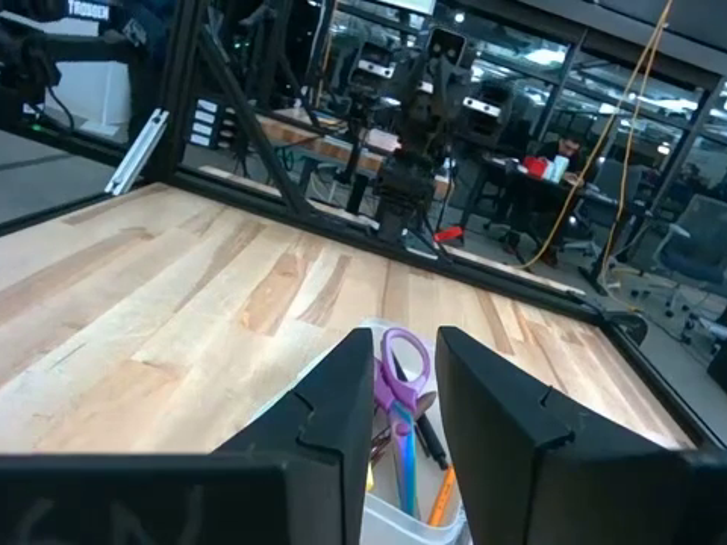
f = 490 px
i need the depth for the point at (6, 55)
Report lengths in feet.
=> 2.3 feet
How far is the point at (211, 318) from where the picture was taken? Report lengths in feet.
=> 1.5 feet
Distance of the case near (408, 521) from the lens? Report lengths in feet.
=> 0.8 feet
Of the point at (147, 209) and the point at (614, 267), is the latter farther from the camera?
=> Yes
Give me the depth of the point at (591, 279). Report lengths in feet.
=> 13.0 feet
